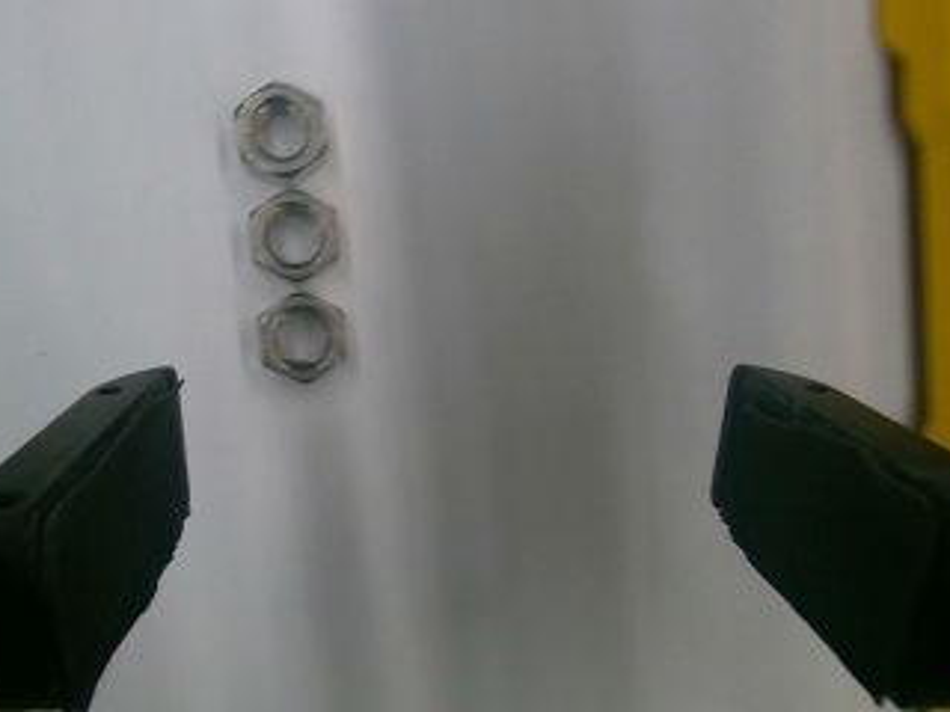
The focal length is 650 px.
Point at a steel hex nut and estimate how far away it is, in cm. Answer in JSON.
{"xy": [292, 203], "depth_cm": 16.2}
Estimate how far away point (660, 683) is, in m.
0.190
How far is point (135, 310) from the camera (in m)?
0.162
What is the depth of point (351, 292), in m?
0.169
